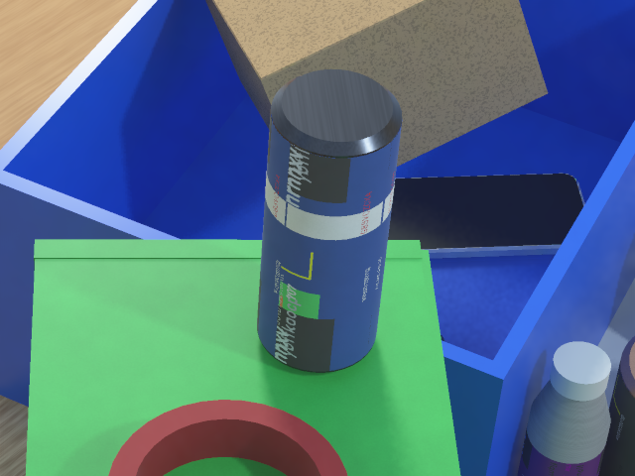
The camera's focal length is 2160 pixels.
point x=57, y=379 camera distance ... 93 centimeters
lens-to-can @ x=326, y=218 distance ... 87 centimeters
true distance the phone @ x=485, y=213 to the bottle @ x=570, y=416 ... 28 centimeters
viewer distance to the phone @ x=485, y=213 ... 137 centimeters
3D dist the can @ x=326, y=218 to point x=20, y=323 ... 37 centimeters
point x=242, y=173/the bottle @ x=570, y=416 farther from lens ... Point x=242, y=173
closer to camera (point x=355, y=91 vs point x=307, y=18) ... Point x=355, y=91
